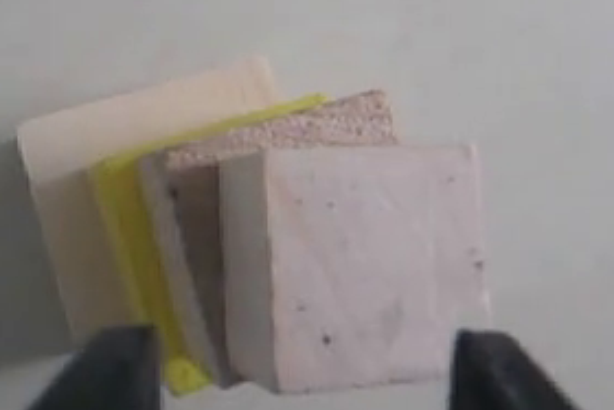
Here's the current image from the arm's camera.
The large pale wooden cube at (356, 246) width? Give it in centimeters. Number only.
4.8
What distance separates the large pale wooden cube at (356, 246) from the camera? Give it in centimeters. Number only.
17.9
